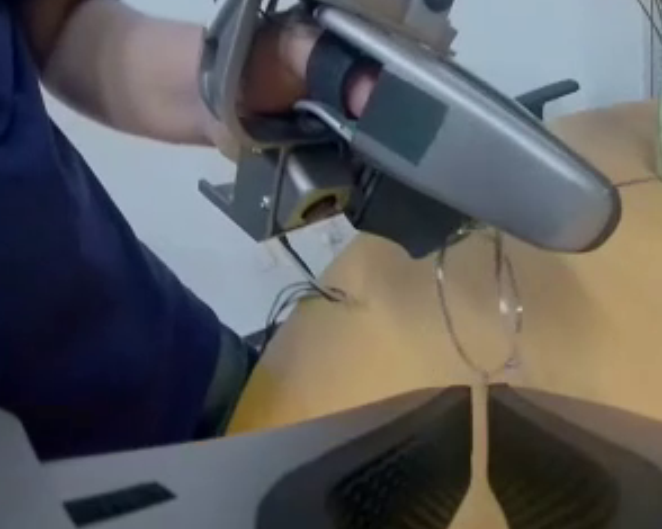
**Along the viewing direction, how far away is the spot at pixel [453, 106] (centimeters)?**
7.4

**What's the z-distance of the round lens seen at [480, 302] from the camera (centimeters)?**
26.5

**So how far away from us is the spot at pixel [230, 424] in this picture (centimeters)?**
30.1

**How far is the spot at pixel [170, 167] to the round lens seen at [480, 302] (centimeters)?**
110.0

